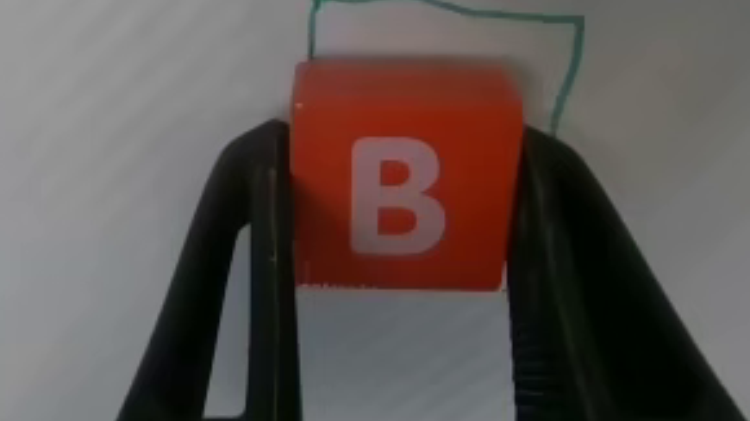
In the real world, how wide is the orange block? 3.0 cm.
